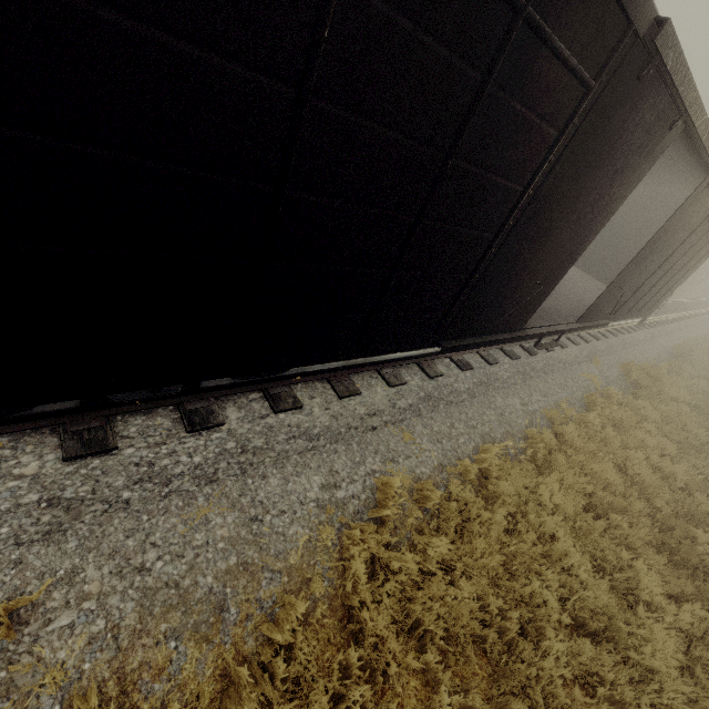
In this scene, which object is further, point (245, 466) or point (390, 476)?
point (390, 476)

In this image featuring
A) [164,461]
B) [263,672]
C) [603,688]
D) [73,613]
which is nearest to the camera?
[73,613]

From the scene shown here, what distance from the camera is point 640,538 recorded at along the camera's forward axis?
5746 millimetres

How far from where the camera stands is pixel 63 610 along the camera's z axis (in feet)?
8.41

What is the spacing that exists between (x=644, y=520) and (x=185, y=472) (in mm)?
7086

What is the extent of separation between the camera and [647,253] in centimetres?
750

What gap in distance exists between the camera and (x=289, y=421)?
177 inches

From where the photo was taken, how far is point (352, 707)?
9.67ft

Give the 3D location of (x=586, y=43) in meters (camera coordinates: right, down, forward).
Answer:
(1.81, -2.43, 2.77)

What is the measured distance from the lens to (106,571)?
2822mm

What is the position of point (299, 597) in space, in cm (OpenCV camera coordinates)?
(-53, 234, 341)

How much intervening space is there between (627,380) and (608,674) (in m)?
9.77

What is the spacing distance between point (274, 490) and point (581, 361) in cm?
1020

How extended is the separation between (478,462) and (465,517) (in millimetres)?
1003

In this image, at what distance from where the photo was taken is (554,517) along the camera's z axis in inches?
207

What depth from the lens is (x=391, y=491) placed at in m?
4.25

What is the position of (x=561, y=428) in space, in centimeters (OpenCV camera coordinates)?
(429, 153, 736)

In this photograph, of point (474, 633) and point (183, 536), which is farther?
point (474, 633)

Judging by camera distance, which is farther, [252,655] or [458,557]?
[458,557]

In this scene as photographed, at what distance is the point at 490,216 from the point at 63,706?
5157mm

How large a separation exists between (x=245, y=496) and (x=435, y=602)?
241 cm

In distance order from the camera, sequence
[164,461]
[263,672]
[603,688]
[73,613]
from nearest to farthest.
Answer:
[73,613] → [263,672] → [164,461] → [603,688]

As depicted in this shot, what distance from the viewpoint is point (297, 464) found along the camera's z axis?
13.9ft
